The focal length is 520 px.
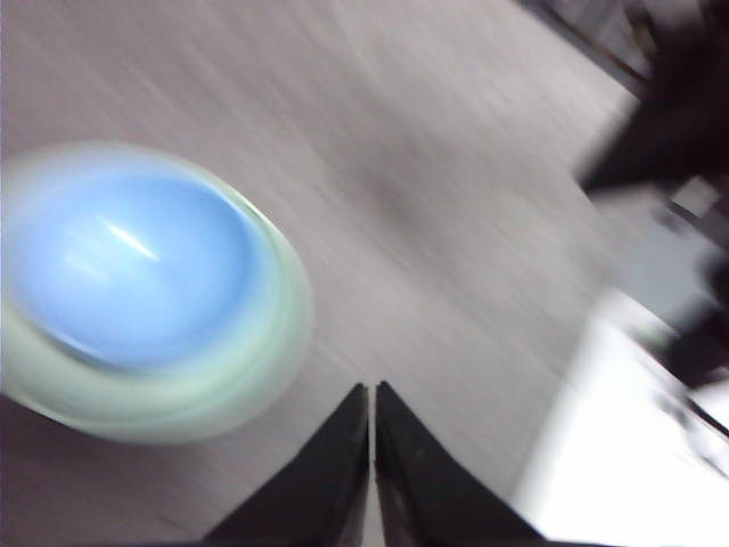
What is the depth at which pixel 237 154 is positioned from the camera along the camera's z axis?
0.455 meters

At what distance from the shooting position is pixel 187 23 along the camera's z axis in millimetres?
530

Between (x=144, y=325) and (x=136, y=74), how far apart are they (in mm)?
292

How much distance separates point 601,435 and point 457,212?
240mm

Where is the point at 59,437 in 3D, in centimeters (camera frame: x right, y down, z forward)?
(-17.0, 8.8, 28.2)

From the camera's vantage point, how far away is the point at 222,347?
30.1cm

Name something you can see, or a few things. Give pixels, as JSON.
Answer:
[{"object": "plate", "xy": [245, 388]}]

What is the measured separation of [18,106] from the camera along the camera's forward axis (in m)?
0.399

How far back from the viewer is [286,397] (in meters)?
0.343

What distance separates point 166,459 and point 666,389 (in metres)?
0.429

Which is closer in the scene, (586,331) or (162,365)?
(162,365)

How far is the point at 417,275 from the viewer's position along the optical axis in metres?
0.451

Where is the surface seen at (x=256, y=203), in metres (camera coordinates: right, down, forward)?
(-0.096, -0.059, 0.429)

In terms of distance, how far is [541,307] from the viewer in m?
0.486

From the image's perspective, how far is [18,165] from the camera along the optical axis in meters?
0.372

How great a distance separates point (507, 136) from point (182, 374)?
0.506 meters

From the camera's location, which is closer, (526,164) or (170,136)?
(170,136)

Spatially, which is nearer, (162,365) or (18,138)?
(162,365)
